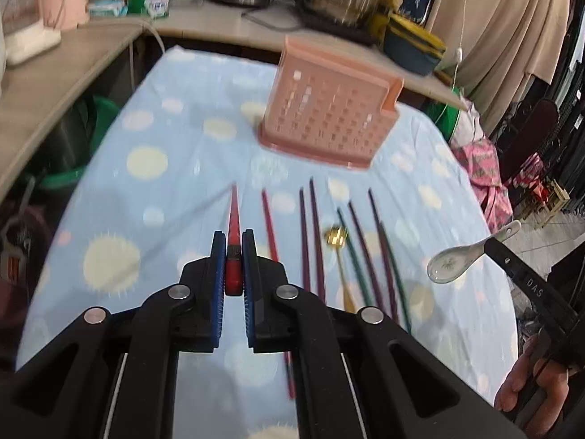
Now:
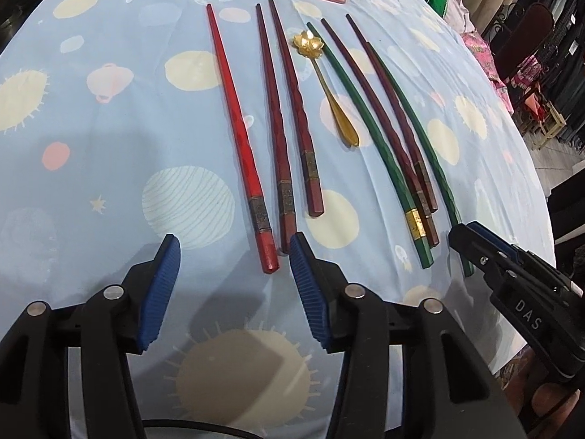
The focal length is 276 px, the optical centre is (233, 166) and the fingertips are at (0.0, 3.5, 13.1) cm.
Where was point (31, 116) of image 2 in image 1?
[131, 289]
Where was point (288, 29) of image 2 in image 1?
[322, 218]
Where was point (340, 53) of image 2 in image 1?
[357, 239]
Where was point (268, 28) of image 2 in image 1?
[307, 219]
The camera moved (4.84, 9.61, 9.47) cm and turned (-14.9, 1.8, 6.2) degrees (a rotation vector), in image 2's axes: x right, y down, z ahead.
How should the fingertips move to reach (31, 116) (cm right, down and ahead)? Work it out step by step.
In image 1: (131, 289)
Lens distortion: too large to triangulate
Depth by eye ≈ 15.4 cm
Right of the camera ≈ -14.2 cm
Down from the camera ≈ -3.5 cm
Offset = (right, down, depth) - fingertips = (-14.2, -3.5, 15.4) - (0.0, 3.5, 13.1) = (-14.2, -7.0, 2.3) cm
Would the fingertips close on that exact spot? no
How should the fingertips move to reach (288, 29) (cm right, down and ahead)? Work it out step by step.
In image 1: (322, 218)
Lens distortion: too large to triangulate
Depth by eye ≈ 23.4 cm
Right of the camera ≈ 5.2 cm
Down from the camera ≈ -13.0 cm
Offset = (right, down, depth) - fingertips = (5.2, -13.0, 23.4) - (0.0, 3.5, 13.1) = (5.2, -16.5, 10.3) cm
Would the fingertips close on that exact spot? no
